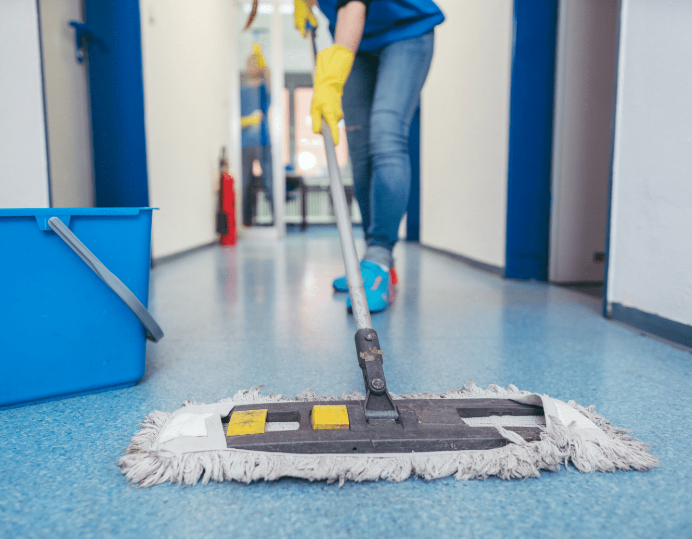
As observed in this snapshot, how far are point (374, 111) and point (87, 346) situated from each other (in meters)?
0.91

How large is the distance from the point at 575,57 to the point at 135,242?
1.68 meters

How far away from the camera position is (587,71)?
1.71 m

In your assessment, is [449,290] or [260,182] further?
[260,182]

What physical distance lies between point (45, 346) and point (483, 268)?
1813 mm

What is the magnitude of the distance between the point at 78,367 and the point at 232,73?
448 cm

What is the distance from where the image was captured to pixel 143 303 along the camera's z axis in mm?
705

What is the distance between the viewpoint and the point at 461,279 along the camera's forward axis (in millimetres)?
1893

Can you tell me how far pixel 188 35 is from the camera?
3.05 m

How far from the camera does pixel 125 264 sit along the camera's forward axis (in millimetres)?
657

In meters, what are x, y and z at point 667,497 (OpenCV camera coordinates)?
(0.29, 0.21, 0.43)

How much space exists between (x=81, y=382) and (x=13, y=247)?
0.21 meters

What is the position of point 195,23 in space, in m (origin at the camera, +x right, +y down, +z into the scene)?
(-1.02, -1.67, 3.25)

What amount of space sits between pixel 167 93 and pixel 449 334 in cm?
222

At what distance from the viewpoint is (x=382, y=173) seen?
1.27 metres

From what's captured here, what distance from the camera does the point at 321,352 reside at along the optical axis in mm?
892

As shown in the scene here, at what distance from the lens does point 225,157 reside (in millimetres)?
3891

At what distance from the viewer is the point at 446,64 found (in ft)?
8.96

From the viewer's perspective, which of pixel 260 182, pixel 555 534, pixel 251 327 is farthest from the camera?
pixel 260 182

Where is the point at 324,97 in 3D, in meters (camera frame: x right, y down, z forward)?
(-0.04, -0.32, 0.90)

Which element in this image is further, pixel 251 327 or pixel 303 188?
pixel 303 188

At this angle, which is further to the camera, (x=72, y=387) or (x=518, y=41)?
(x=518, y=41)

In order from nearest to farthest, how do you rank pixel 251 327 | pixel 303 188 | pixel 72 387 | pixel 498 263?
pixel 72 387
pixel 251 327
pixel 498 263
pixel 303 188
